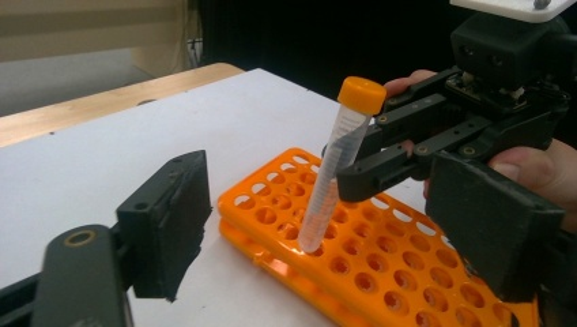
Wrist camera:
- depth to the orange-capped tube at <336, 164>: 6.2 in
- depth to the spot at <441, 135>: 6.4 in
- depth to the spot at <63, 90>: 65.6 in
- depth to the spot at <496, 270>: 2.8 in
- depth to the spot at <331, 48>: 46.8 in
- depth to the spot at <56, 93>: 64.5 in
